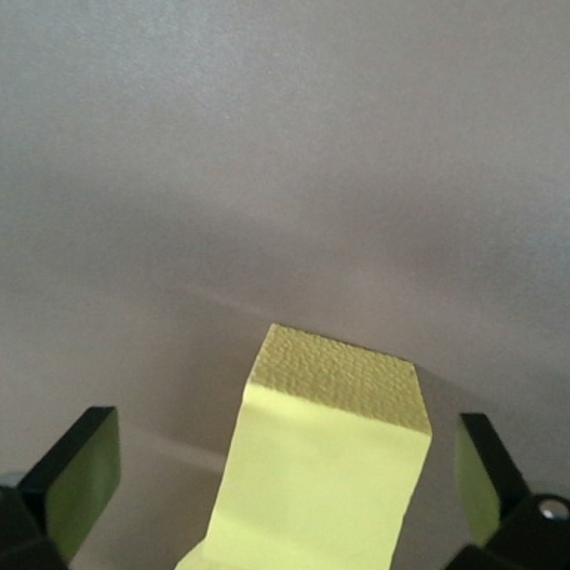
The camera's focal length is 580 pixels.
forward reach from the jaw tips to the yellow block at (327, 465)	1.2 centimeters
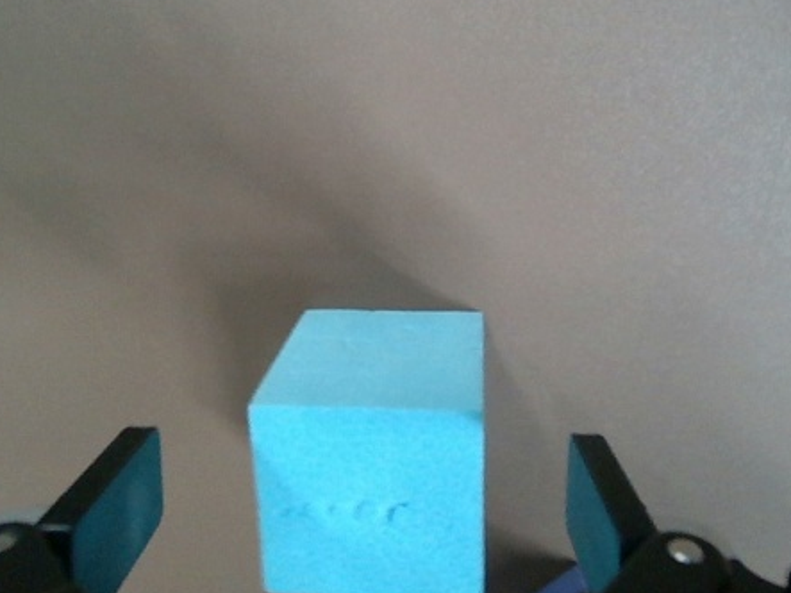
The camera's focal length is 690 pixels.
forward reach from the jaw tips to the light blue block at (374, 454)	0.5 centimeters
